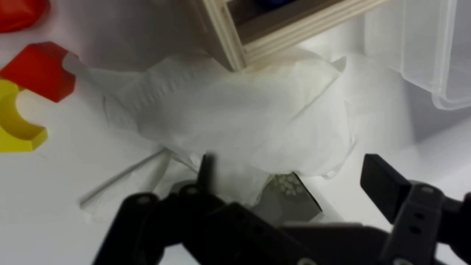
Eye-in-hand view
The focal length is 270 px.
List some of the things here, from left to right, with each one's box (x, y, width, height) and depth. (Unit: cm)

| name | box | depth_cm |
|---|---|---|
| yellow plastic block | [0, 80, 48, 73] | 21.9 |
| red plastic block | [0, 42, 76, 61] | 19.4 |
| red plastic block | [0, 0, 50, 33] | 17.8 |
| white plastic bag | [65, 49, 288, 127] | 22.2 |
| white plastic bag | [80, 150, 191, 73] | 26.4 |
| wooden box | [179, 0, 209, 71] | 12.3 |
| clear plastic container | [365, 0, 106, 110] | 20.0 |

